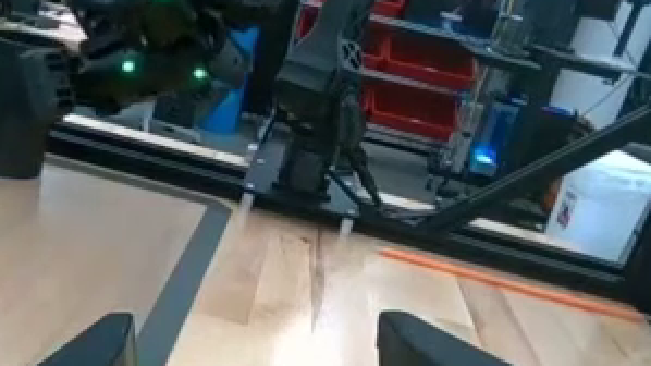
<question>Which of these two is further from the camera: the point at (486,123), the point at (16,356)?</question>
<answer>point at (486,123)</answer>
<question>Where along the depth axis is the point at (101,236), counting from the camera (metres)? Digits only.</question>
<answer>0.573</answer>
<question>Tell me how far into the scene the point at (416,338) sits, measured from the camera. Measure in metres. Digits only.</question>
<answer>0.094</answer>
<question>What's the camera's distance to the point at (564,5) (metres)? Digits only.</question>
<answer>3.628</answer>
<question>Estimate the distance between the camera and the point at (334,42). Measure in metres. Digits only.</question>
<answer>0.700</answer>
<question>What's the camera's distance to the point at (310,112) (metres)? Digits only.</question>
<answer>0.725</answer>
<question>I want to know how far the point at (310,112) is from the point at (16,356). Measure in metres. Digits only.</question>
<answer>0.415</answer>
